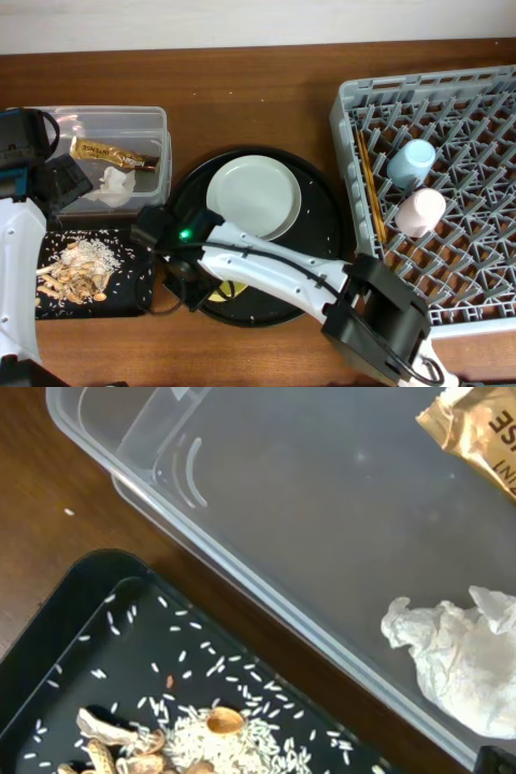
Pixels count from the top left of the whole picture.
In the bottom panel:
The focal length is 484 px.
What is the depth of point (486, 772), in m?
0.090
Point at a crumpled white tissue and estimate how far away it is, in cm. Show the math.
Location: (500, 654)
Opposite edges: (480, 734), (492, 590)
Apparent size = √((492 - 480)² + (734 - 590)²) = 144 px
True size ≈ 6.3 cm
Distance = focal length · true size / apparent size = 484 · 6.3 / 144 = 21.2 cm
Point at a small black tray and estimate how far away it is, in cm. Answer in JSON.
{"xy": [49, 693], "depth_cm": 27.7}
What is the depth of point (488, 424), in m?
0.228
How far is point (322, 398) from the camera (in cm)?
27.0
